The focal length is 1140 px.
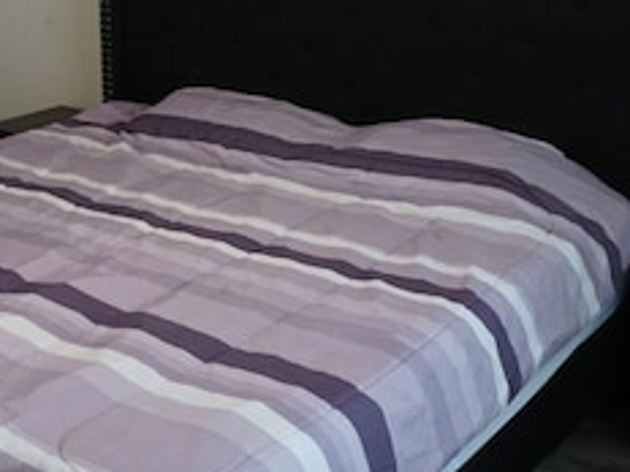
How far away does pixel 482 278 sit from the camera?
252 centimetres

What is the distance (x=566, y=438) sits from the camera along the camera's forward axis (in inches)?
123

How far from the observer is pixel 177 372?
207 centimetres

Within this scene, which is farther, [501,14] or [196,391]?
[501,14]

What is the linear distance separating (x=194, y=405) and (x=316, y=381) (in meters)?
0.24

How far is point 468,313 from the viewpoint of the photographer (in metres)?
2.39

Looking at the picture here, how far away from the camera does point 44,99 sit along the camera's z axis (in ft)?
15.0

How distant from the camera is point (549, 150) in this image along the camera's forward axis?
3.15m

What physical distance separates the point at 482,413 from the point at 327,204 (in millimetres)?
818

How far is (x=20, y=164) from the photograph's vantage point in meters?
3.34

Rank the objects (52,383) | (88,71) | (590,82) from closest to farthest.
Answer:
1. (52,383)
2. (590,82)
3. (88,71)

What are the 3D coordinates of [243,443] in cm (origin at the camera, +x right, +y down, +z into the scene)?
(-12, 33, 185)

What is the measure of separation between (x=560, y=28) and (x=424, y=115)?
492 mm

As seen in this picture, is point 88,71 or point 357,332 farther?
point 88,71

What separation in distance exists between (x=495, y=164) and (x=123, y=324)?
1.18 m

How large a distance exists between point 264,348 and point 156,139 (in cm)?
146

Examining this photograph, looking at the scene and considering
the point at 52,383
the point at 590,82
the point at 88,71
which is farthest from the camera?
the point at 88,71

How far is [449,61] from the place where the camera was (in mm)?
3304

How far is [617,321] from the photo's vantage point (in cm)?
313

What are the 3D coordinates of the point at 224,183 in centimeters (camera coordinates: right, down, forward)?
(-25, -15, 314)

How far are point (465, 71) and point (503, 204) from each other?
58 centimetres

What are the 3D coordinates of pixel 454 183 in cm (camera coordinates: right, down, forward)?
(36, -14, 299)

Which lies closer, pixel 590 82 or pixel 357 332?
pixel 357 332
